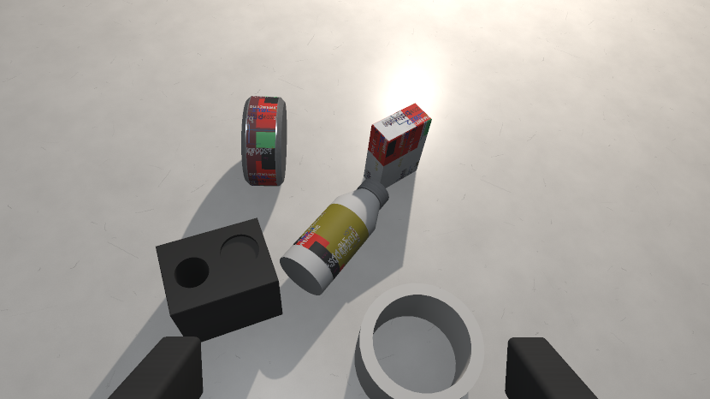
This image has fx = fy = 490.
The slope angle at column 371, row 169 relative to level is 90 degrees.
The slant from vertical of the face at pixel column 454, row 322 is 0 degrees.
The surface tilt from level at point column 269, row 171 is 80 degrees.
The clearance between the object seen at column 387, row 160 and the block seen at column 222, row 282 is 13 centimeters.
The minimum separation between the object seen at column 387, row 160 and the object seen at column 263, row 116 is 8 centimeters.
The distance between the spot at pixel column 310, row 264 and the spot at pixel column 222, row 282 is 7 centimeters.
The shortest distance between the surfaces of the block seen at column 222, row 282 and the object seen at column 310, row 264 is 1 centimeter.
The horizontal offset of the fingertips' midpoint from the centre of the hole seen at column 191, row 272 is 16 centimeters.
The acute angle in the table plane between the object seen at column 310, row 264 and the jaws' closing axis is 55 degrees.
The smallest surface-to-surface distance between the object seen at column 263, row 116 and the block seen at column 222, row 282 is 6 centimeters.
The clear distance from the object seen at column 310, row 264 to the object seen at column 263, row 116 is 5 centimeters.
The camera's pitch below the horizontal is 56 degrees.
